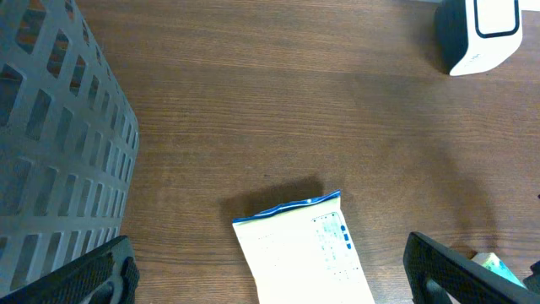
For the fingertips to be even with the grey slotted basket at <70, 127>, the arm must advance 10.5 cm.
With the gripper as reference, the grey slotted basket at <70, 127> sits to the left.
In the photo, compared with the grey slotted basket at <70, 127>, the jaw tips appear lower.
